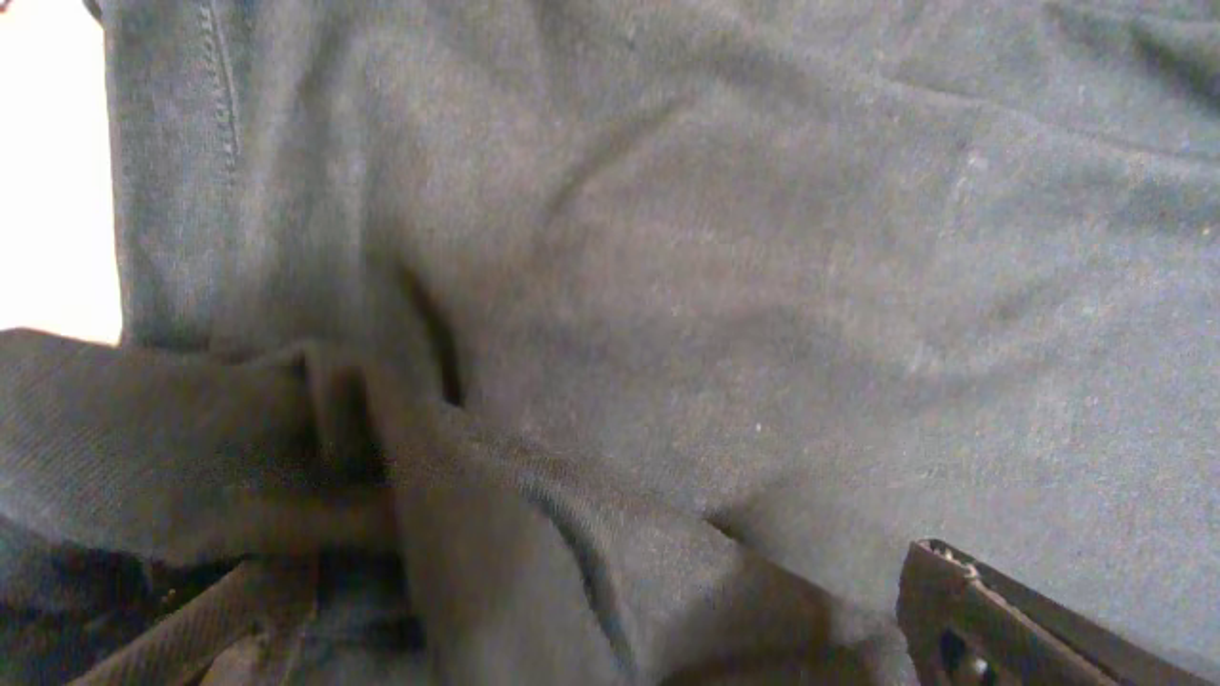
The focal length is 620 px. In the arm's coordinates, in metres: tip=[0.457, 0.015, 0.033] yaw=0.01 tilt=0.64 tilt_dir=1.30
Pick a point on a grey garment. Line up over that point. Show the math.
Grey garment: at (782, 246)
Where the gripper would land: (578, 537)
Gap right in the picture ≈ 0.051 m
Gap up in the picture ≈ 0.066 m
Picture right, in the arm's axes = (cos(yaw), sin(yaw)) = (cos(0.01), sin(0.01)) = (1.000, 0.010)
Picture up, in the arm's axes = (-sin(yaw), cos(yaw)) = (-0.010, 1.000)
Move = gap right * picture right + gap up * picture up = 0.051 * (1.000, 0.010) + 0.066 * (-0.010, 1.000) = (0.050, 0.067) m
Target = tip + move = (0.457, 0.015) + (0.050, 0.067) = (0.507, 0.082) m
Length of the move = sqrt(0.050^2 + 0.067^2) = 0.084 m
Already lined up (within 0.02 m)? 0.084 >= 0.02, so no
